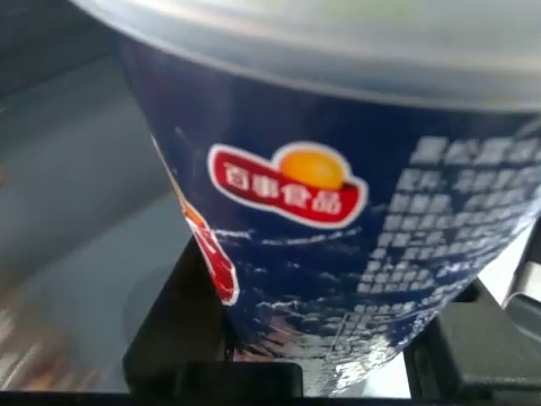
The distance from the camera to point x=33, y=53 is 32.1cm.
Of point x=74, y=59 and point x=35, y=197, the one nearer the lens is point x=35, y=197.
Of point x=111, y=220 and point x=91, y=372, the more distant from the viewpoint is point x=111, y=220.
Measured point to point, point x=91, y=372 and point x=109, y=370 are 1.0cm apart.
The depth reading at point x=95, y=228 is 28.7cm.
